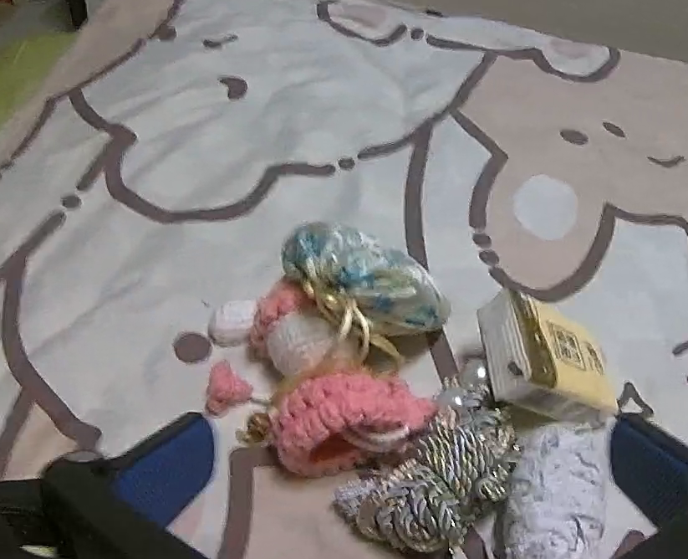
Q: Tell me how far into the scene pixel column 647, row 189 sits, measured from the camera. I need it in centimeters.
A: 42.9 cm.
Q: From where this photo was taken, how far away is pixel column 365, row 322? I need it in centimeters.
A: 28.0 cm.
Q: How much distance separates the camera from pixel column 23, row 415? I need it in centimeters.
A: 27.4 cm.
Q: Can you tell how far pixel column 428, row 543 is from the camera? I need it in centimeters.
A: 23.3 cm.
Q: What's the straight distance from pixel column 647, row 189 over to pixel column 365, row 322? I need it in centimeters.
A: 27.8 cm.
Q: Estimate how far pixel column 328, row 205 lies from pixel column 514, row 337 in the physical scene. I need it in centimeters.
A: 16.7 cm.
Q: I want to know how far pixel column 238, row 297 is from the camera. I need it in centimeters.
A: 34.3 cm.
